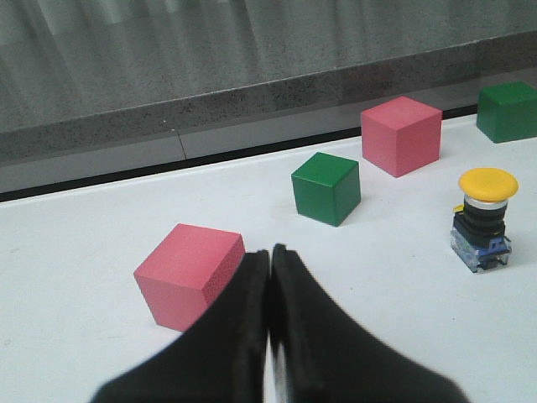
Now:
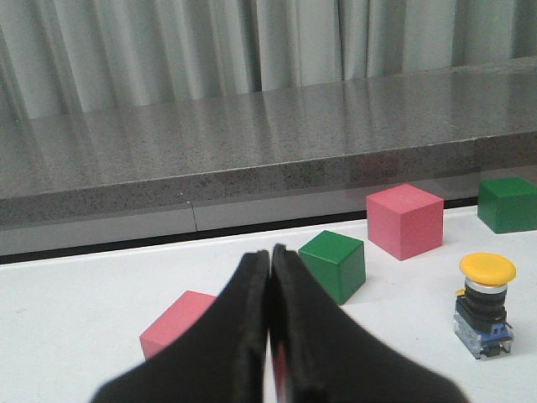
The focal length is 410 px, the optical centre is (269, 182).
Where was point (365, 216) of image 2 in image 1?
[359, 133]
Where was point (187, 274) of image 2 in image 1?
[179, 204]
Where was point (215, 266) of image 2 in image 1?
[207, 194]
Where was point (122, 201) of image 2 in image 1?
[103, 133]
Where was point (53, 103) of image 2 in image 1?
[18, 27]
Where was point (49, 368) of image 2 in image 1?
[49, 306]
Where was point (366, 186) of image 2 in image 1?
[360, 101]
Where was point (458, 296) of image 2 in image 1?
[456, 213]
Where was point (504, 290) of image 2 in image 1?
[504, 205]
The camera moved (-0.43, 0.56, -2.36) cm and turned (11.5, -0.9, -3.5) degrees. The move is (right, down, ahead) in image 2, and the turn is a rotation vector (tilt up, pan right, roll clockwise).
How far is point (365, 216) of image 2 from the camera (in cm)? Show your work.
Match in image 1: (359, 133)
Lens distortion: small
Without the rotation = (359, 133) rotated by (-11.5, 0.9, 3.5) degrees = (366, 221)
Shift in y = 221 - 216 = 5 px, too small to triangulate
Estimated depth ~ 56.4 cm
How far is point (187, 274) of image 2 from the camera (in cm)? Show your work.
Match in image 1: (179, 204)
Lens distortion: small
Without the rotation = (179, 204) rotated by (-11.5, 0.9, 3.5) degrees = (179, 283)
Shift in y = 283 - 274 = 9 px, too small to triangulate
Estimated depth ~ 49.4 cm
